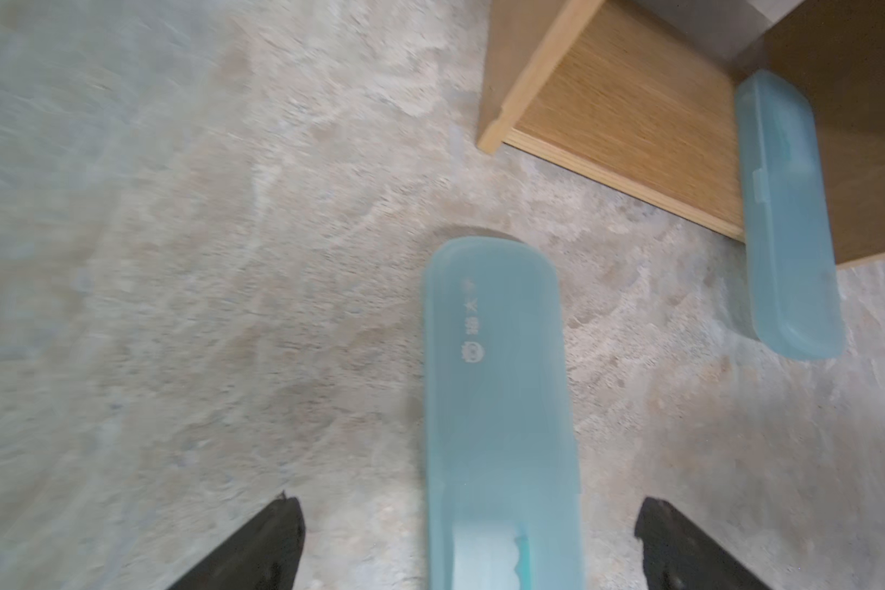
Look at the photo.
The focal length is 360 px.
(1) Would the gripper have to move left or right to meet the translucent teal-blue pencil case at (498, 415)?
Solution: right
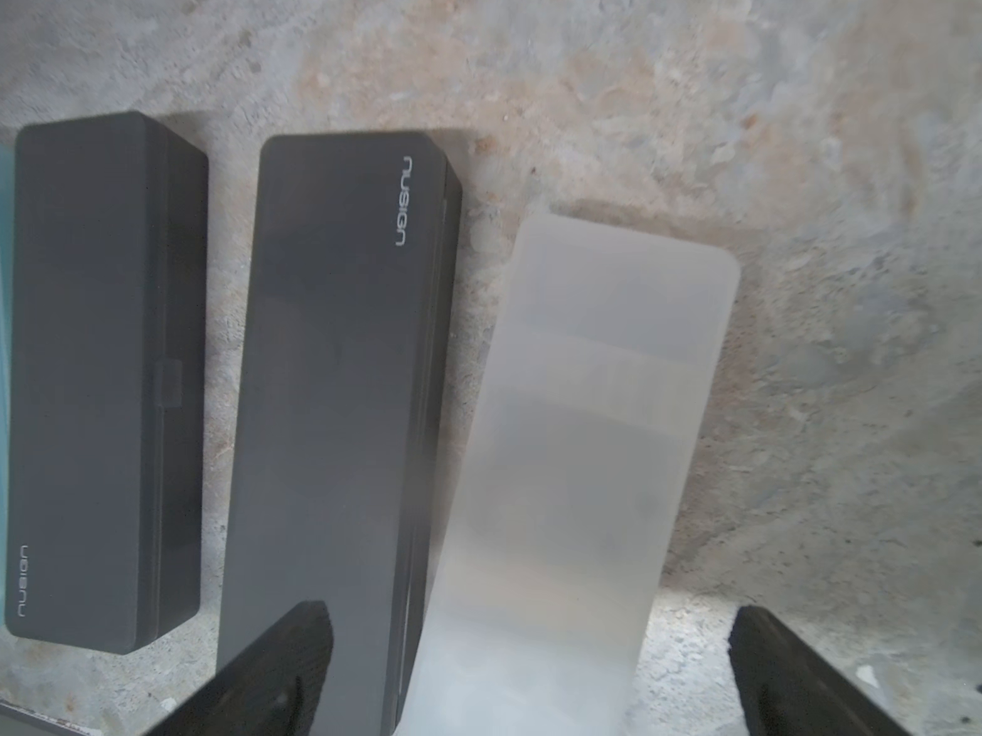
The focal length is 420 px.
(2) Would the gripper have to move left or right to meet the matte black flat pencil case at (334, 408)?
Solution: left
